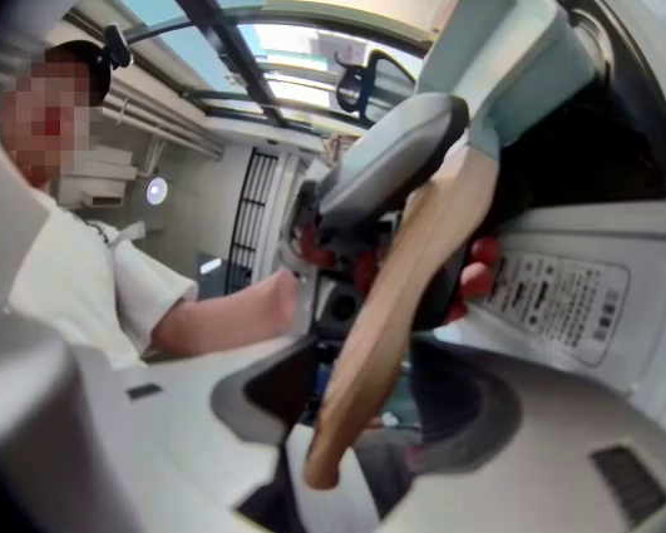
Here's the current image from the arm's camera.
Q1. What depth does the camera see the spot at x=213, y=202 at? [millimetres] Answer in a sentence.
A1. The camera is separated from the spot at x=213, y=202 by 4782 millimetres.

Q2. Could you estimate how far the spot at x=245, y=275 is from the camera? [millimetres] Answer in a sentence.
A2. The estimated depth of the spot at x=245, y=275 from the camera is 5401 millimetres.

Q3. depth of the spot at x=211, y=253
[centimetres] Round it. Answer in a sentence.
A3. The spot at x=211, y=253 sits 518 centimetres from the camera.

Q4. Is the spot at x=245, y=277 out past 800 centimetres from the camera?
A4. No.

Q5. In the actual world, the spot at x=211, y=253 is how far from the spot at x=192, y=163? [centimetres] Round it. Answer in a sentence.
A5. A string stretched from the spot at x=211, y=253 to the spot at x=192, y=163 would measure 268 centimetres.

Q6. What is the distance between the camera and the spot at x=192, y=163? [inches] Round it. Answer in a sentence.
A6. The camera is separated from the spot at x=192, y=163 by 175 inches.

